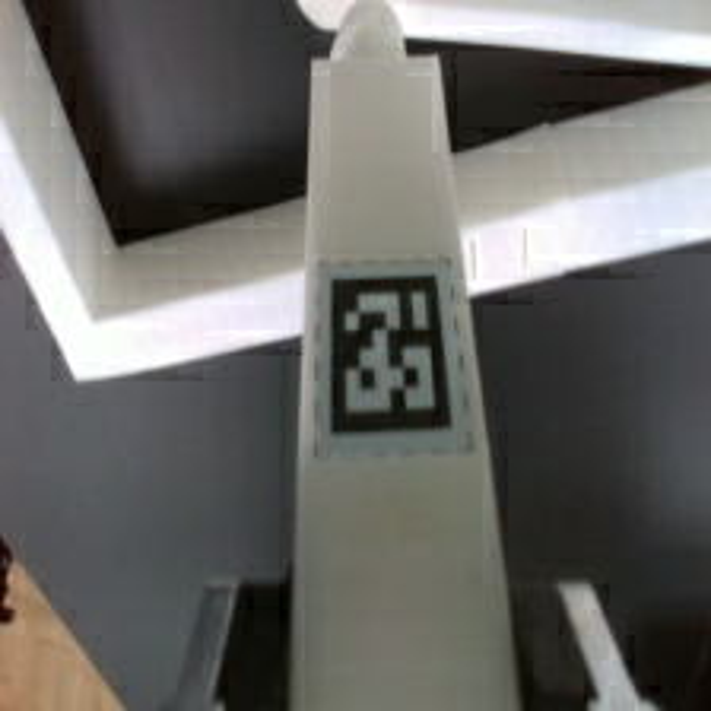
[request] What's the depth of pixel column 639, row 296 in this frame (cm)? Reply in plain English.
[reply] Estimated at 25.1cm.
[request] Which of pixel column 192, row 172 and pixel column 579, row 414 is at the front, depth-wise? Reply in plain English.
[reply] Looks like pixel column 192, row 172.
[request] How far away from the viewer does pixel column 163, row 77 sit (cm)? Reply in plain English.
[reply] I'd say 21.1cm.
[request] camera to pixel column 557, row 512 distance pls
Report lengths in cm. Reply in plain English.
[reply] Pixel column 557, row 512 sits about 32.5cm away.
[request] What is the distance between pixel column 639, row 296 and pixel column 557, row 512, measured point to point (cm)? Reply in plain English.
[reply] About 10.5cm, straight-line.
